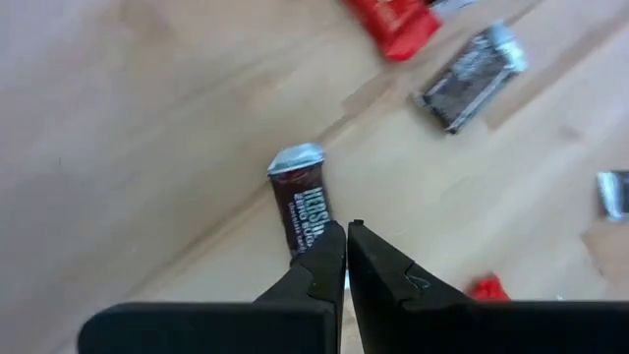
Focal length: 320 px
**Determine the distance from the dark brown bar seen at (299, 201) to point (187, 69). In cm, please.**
About 8.5 cm.

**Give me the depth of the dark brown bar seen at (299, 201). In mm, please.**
It's roughly 162 mm from the lens.

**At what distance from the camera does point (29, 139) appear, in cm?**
Looks like 14.5 cm.

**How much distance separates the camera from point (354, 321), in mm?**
175 mm.

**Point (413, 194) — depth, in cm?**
17.7 cm.

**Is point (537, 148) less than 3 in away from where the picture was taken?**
No

